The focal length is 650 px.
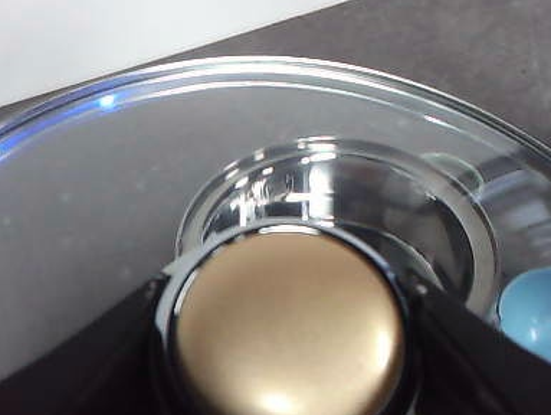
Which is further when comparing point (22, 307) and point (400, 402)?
point (22, 307)

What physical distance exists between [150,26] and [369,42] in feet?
1.007

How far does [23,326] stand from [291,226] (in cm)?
51.9

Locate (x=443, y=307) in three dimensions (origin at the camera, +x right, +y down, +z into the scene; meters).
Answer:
(0.028, 0.017, 0.112)

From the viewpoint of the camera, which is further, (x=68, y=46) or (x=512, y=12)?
(x=512, y=12)

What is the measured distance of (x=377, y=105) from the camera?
24.0cm

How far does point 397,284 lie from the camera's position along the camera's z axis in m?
0.114

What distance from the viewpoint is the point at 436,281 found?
0.486 m

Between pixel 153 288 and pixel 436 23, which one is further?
pixel 436 23

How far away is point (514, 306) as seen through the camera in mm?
547

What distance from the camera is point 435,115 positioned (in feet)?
0.768

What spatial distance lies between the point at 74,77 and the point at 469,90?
1.726 feet

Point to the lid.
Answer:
(248,175)

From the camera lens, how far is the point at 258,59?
23.4 centimetres

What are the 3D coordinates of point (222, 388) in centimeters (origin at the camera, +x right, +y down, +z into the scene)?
(-0.8, 2.6, 9.9)

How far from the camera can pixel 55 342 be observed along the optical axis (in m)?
0.577

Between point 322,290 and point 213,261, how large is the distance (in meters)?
0.019

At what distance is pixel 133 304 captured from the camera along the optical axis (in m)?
0.115
